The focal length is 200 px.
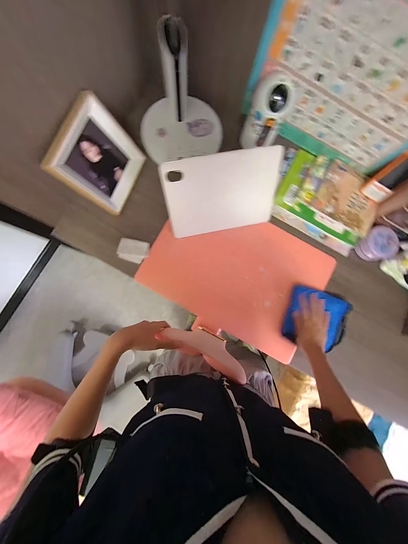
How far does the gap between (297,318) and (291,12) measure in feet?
2.003

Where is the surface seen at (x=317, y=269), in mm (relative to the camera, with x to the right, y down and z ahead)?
(319, -8, 575)

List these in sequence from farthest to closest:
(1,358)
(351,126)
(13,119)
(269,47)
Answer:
(1,358)
(351,126)
(269,47)
(13,119)

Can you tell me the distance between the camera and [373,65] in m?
0.366

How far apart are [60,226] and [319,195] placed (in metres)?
0.690

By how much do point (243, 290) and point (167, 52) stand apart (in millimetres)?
552

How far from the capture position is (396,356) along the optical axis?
0.594 m

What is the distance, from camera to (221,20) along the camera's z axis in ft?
1.446

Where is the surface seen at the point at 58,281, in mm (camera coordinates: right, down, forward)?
(-909, 58, 1275)

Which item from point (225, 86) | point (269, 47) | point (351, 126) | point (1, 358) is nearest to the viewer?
point (269, 47)

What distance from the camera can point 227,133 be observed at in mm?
609

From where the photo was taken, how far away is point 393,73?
361mm

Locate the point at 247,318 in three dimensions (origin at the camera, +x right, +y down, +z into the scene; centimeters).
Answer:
(11.9, 12.8, 56.3)

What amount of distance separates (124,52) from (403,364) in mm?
1065

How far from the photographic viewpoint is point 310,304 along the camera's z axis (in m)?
0.541

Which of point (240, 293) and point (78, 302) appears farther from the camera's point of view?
point (78, 302)

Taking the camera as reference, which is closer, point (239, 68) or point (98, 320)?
point (239, 68)

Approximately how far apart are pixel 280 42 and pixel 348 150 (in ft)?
0.952

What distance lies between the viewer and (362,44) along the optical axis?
351 mm

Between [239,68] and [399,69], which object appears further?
[239,68]

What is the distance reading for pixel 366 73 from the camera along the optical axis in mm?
380

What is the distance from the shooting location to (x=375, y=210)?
1.817 ft

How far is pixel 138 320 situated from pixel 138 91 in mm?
1023
